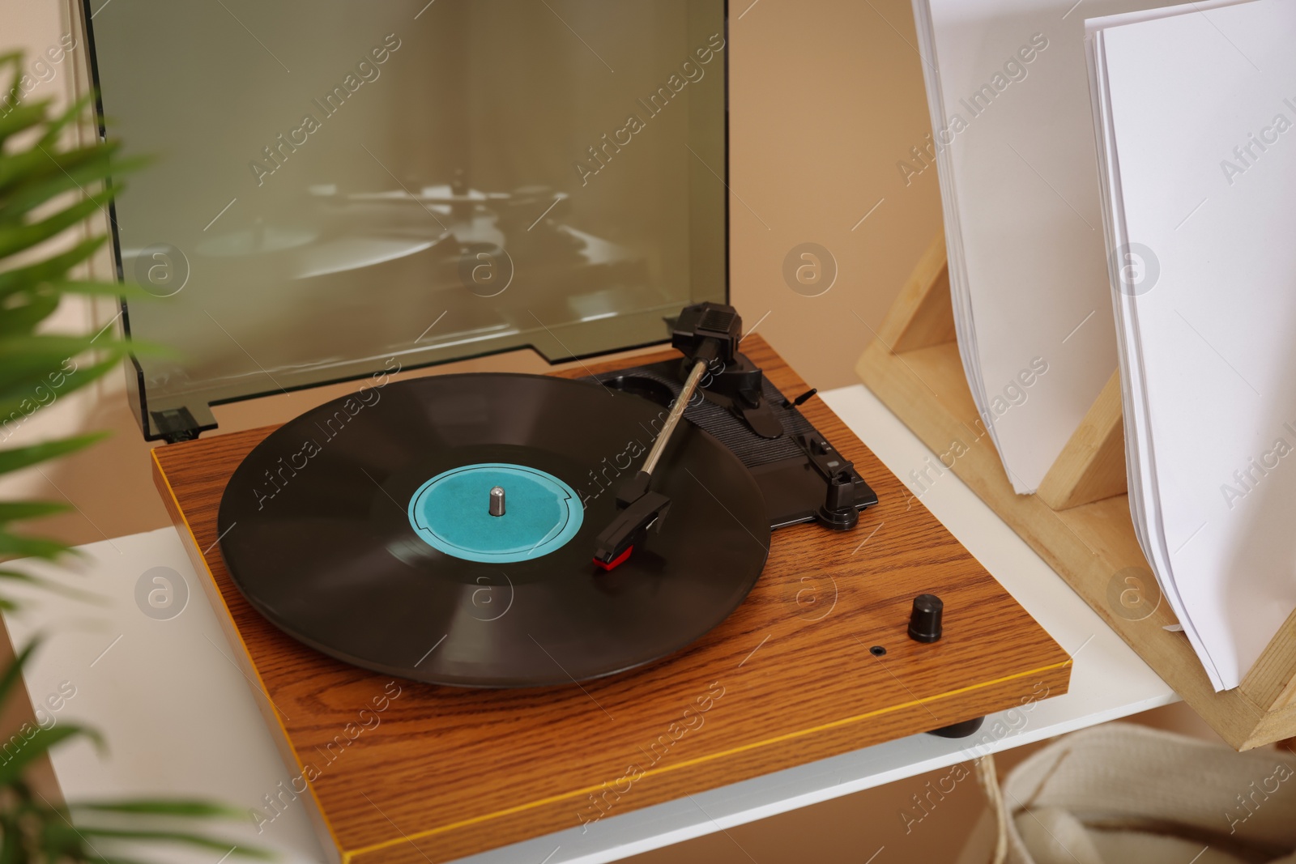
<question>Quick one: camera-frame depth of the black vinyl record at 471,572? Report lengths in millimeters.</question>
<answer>1039</answer>
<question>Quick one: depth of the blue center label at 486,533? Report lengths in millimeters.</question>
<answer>1081</answer>
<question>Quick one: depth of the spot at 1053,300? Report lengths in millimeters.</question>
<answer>1195</answer>
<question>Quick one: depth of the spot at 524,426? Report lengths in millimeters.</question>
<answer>1184</answer>
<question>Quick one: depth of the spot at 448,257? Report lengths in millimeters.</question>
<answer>1384</answer>
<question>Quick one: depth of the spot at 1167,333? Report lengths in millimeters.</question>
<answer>1052</answer>
